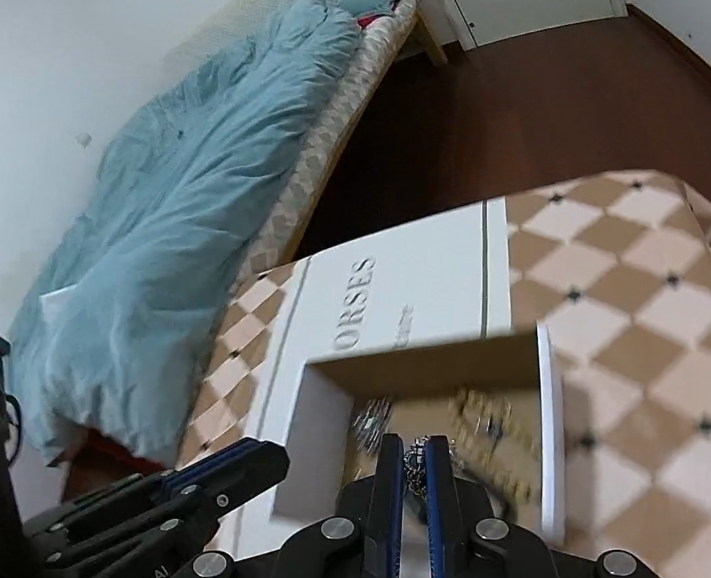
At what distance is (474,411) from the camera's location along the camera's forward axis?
27.9cm

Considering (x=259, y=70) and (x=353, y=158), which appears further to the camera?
(x=353, y=158)

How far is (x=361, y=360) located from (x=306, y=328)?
167 millimetres

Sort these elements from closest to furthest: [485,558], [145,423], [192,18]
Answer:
[485,558]
[145,423]
[192,18]

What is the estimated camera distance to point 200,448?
425 millimetres

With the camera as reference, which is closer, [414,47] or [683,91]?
[683,91]

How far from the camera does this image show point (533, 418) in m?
0.251

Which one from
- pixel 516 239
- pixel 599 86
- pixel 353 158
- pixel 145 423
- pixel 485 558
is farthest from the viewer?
pixel 353 158

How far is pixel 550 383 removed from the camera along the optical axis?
7.66 inches

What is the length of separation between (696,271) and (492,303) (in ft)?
0.578

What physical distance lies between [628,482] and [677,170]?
3.303 feet

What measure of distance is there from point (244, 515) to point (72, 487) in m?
1.721

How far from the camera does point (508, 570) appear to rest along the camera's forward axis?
58 millimetres

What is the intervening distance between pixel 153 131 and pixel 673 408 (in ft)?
6.713

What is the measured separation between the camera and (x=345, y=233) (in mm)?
1358

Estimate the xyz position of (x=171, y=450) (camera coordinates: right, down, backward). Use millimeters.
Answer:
(-231, 186, -443)

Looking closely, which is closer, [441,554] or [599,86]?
[441,554]

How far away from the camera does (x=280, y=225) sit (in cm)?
69.6

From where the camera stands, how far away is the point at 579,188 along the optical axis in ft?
1.173

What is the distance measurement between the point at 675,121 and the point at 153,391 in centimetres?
142.5

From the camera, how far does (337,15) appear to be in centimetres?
118.2

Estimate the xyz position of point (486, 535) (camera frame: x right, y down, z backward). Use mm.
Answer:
(25, 49, -69)

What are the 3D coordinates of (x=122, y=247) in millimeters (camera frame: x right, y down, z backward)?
(-344, -70, -539)
